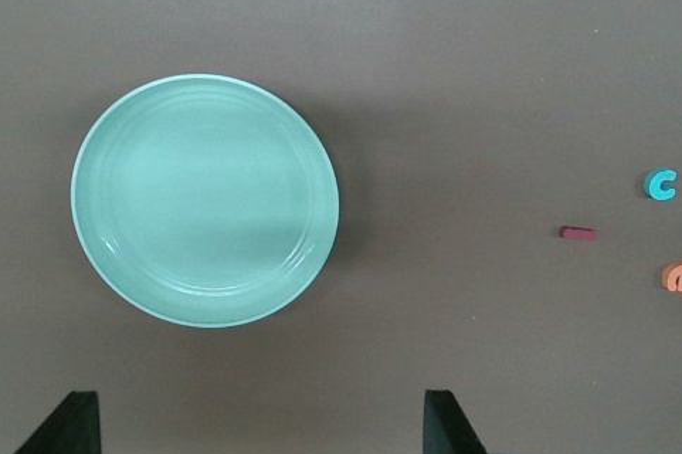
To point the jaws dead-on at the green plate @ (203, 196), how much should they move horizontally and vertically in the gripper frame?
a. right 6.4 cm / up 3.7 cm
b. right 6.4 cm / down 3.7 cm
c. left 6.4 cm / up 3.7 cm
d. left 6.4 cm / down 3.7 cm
c
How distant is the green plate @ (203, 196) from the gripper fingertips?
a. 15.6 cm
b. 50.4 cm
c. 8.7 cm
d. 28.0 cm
d
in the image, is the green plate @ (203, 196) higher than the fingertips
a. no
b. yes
b
